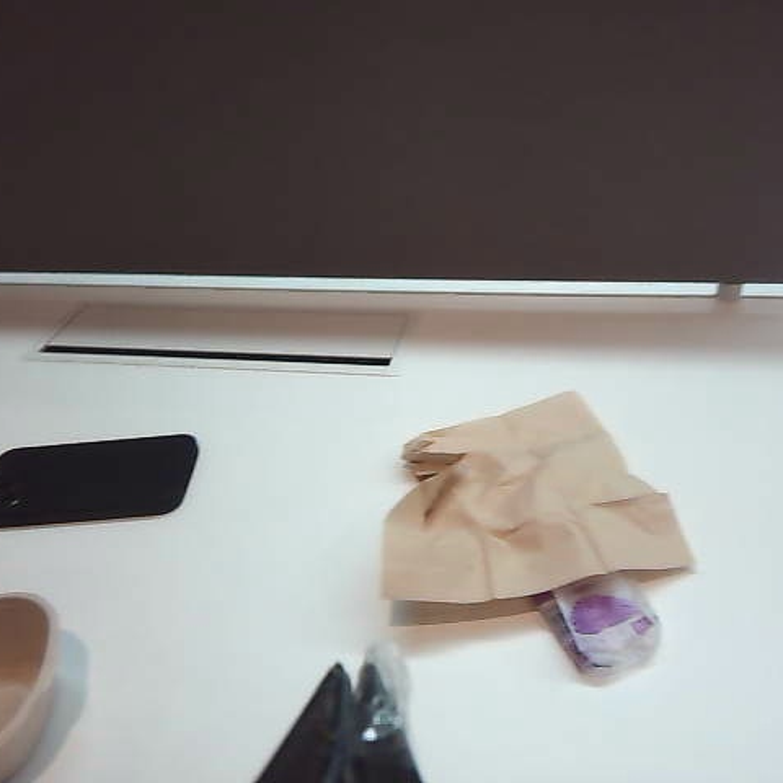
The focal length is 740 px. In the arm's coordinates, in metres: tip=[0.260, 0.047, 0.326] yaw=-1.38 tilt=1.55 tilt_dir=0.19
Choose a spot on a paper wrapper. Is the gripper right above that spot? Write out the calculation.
Paper wrapper: pixel (526, 506)
Going straight down, the gripper lands: below the image
Error right in the image ≈ 0.043 m
Error up in the image ≈ 0.314 m
Image right, in the arm's axes = (cos(yaw), sin(yaw)) = (cos(-1.38), sin(-1.38)) = (0.190, -0.982)
Image up, in the arm's axes = (-sin(yaw), cos(yaw)) = (0.982, 0.190)
Move = error right × image right + error up × image up = 0.043 × (0.190, -0.982) + 0.314 × (0.982, 0.190) = (0.317, 0.017) m
Goal = tip + move = (0.260, 0.047) + (0.317, 0.017) = (0.577, 0.064) m
Distance to move = √(0.317² + 0.017²) = 0.317 m
Lined up (within 0.02 m)? 0.317 ≥ 0.02, so no
